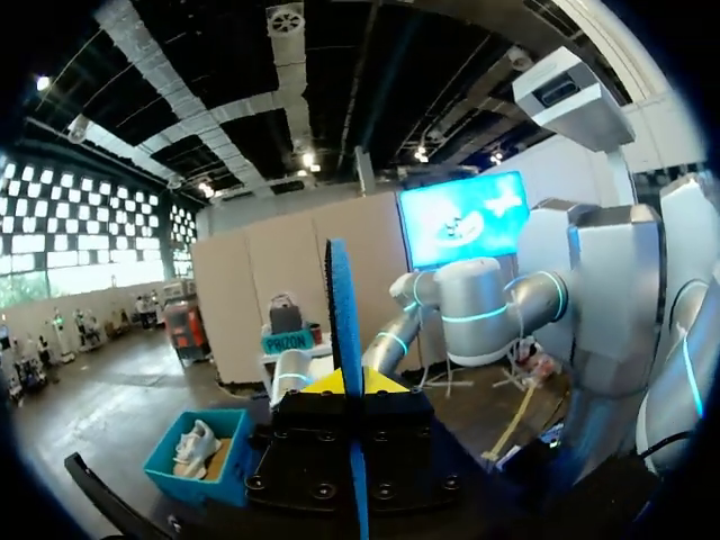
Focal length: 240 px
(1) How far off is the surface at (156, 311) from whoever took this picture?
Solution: approx. 525.6 cm
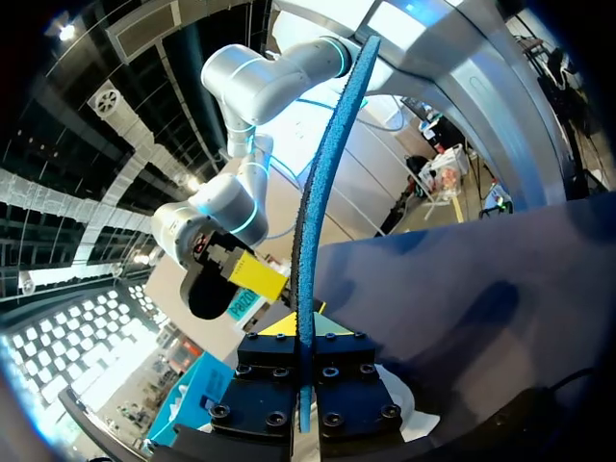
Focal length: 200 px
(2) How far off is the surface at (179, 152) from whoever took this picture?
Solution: approx. 454.4 cm
